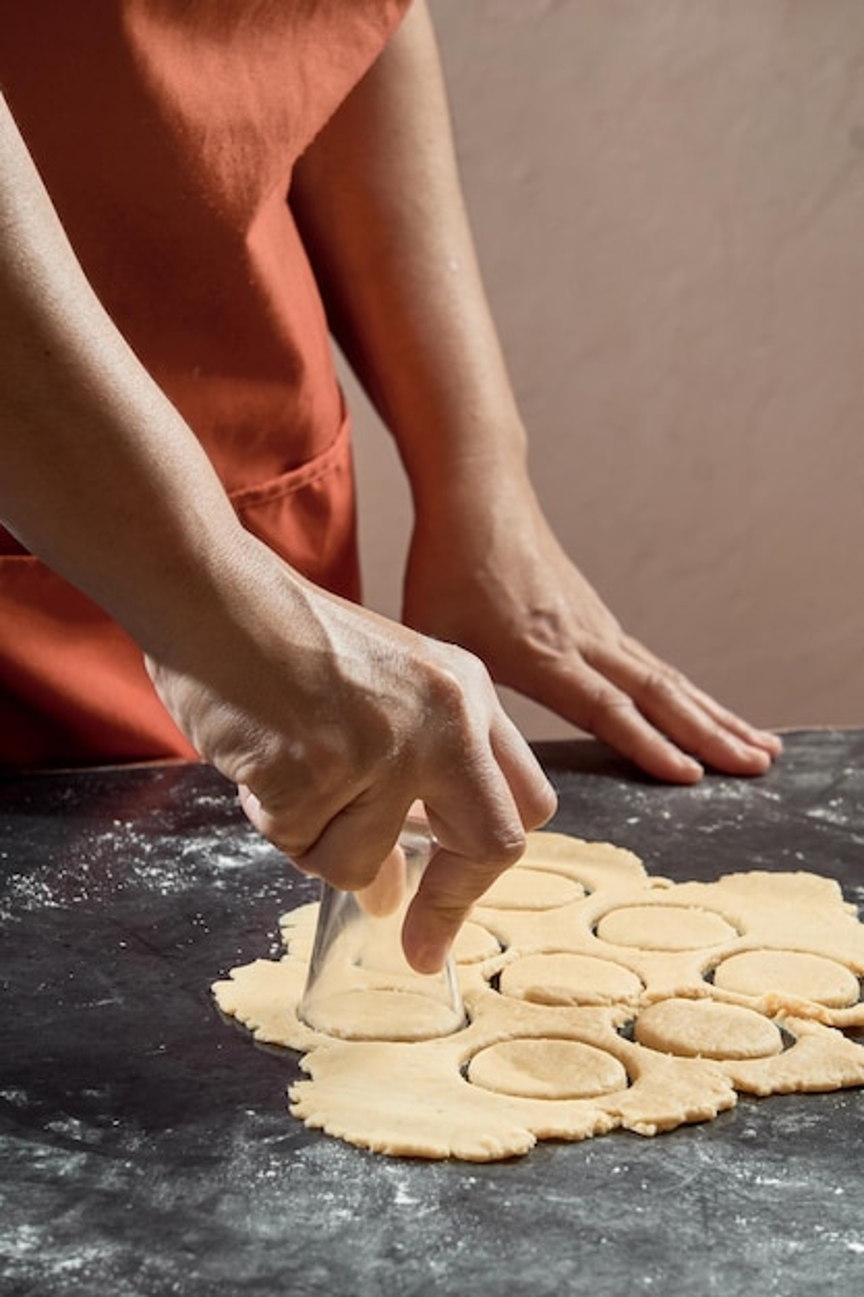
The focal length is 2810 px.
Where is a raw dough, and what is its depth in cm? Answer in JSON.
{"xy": [548, 1070], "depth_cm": 115.4}
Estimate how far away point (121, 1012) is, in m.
1.206
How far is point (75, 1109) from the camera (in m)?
1.106
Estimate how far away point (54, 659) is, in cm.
159.5
